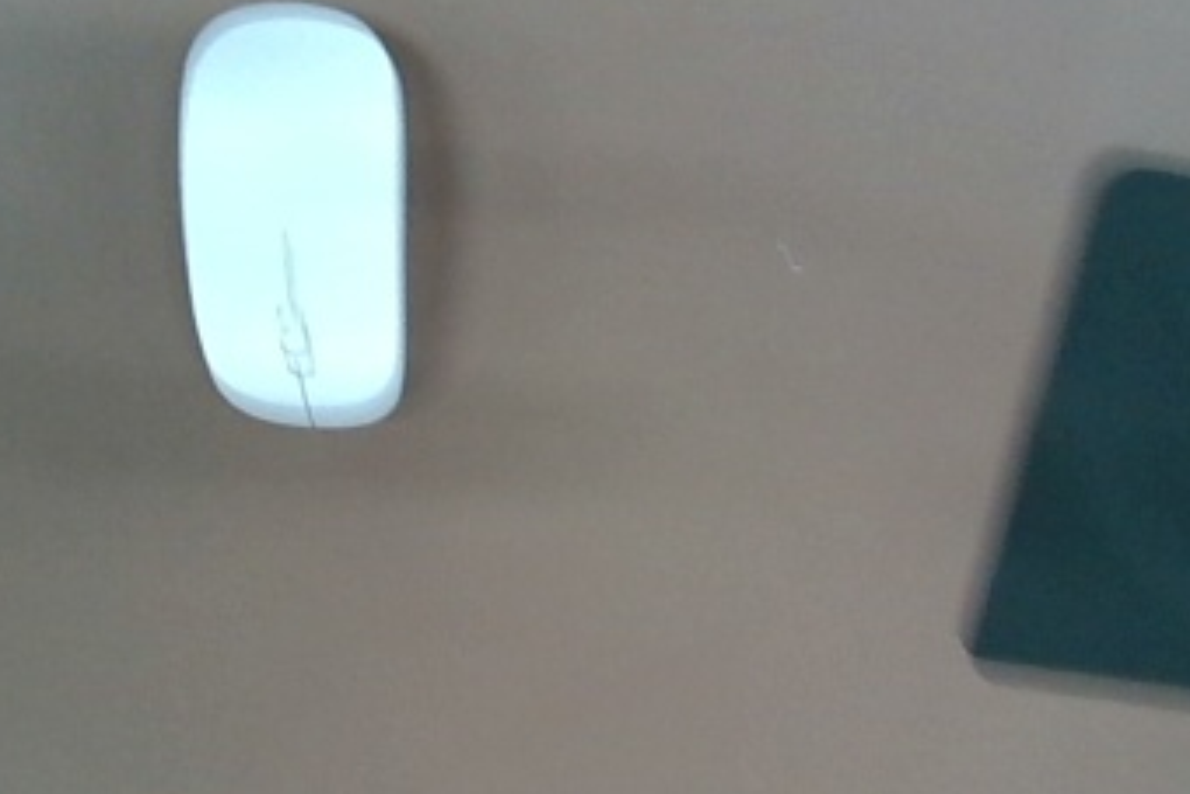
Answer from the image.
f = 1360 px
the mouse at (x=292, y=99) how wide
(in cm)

That'd be about 6.0 cm.

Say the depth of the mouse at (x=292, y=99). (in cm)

Around 35.8 cm.

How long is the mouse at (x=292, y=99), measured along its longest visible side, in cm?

About 11.5 cm, I think.

